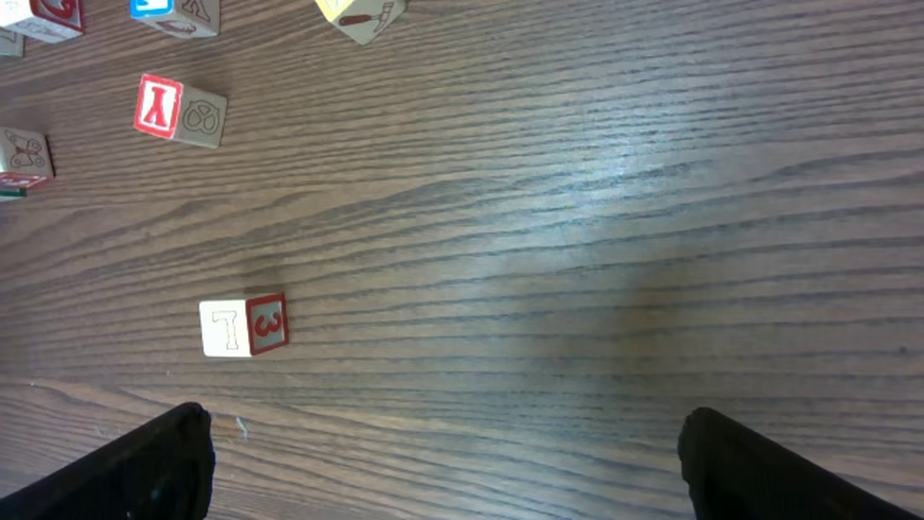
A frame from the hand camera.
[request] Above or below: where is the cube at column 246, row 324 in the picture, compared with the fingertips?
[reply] above
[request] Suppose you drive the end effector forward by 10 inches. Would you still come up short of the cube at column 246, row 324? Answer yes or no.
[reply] no
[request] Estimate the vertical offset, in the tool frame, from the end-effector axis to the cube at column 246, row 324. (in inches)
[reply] down 2.2
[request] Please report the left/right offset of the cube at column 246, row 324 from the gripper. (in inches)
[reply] left 4.2
